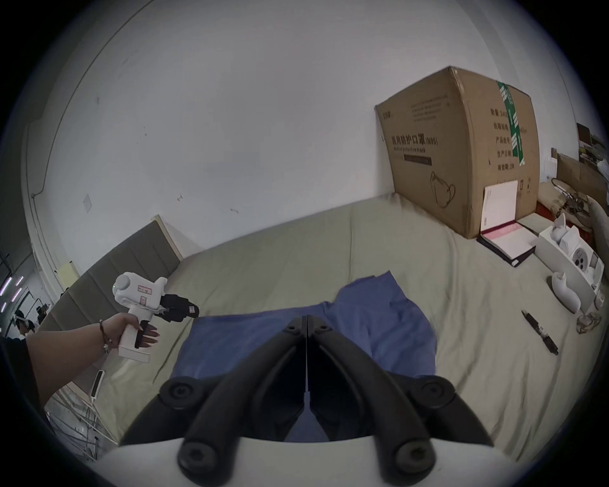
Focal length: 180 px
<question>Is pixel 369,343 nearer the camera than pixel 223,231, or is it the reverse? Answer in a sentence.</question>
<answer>In the depth comparison of pixel 369,343 and pixel 223,231, the closer one is pixel 369,343.</answer>
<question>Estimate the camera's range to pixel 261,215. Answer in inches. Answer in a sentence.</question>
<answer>Judging by eye, pixel 261,215 is 40.2 in from the camera.</answer>
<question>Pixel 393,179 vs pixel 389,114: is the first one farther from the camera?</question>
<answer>yes</answer>
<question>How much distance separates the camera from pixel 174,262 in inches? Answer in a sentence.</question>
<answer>The scene depth at pixel 174,262 is 42.1 in.</answer>
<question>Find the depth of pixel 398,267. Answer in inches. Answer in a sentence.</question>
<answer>From the viewpoint of this photo, pixel 398,267 is 16.5 in away.</answer>
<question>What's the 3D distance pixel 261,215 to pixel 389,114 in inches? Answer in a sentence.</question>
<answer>In the real scene, pixel 261,215 and pixel 389,114 are separated by 34.1 in, point to point.</answer>
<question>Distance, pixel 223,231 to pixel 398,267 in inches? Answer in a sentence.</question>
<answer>The estimated distance from pixel 398,267 to pixel 223,231 is 39.8 in.</answer>
